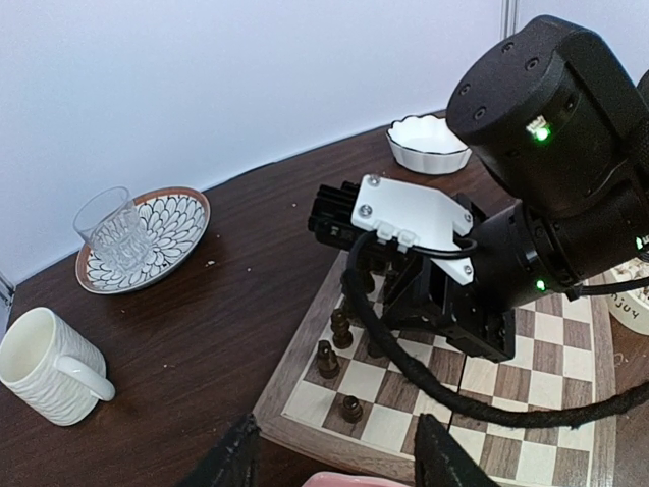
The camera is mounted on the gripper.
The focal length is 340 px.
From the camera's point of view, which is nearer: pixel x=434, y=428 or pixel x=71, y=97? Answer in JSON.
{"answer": "pixel x=434, y=428"}
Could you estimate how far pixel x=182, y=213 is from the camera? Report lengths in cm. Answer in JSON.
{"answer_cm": 46.7}
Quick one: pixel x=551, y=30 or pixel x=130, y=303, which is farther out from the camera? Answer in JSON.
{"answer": "pixel x=130, y=303"}
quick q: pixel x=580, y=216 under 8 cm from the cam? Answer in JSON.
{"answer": false}
